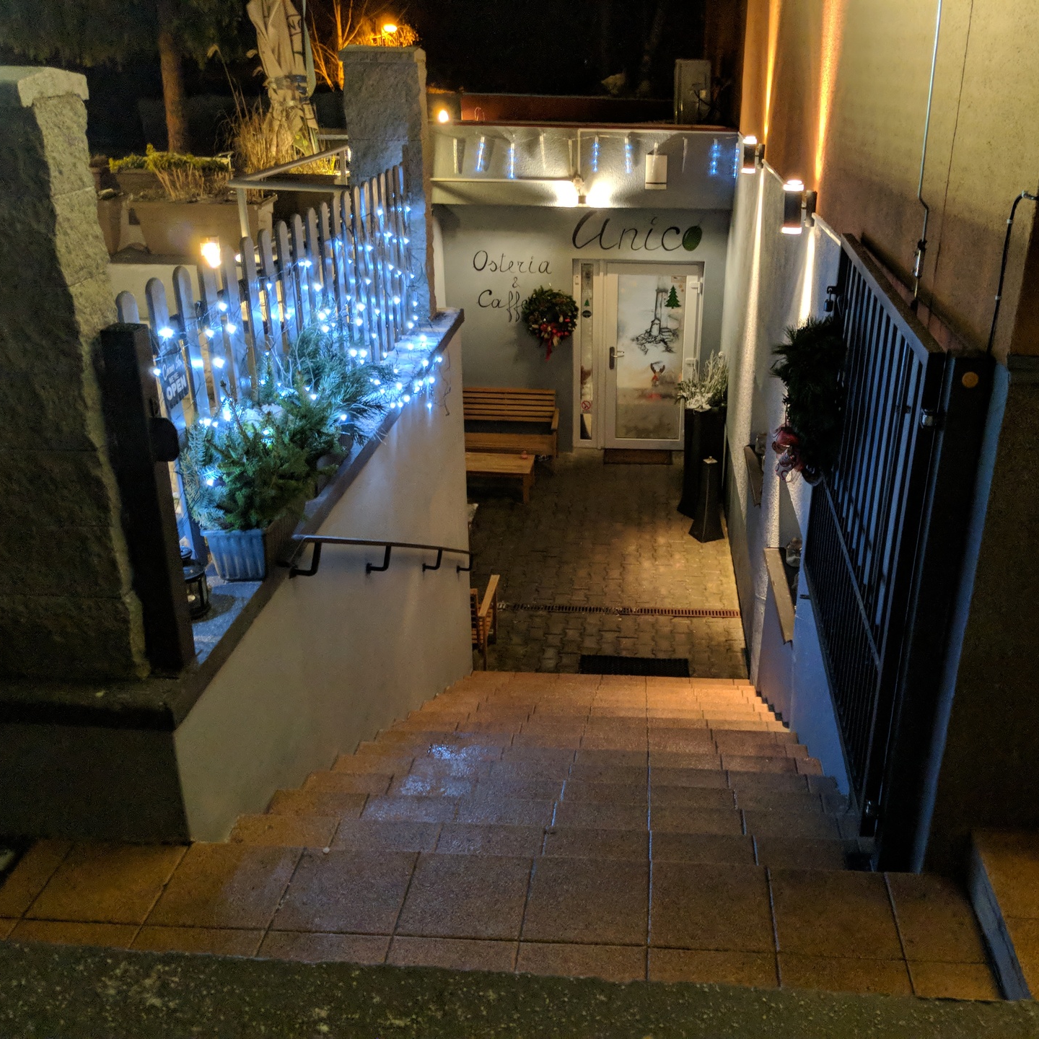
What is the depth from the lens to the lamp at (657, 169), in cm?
1028.9
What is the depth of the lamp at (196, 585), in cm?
308.0
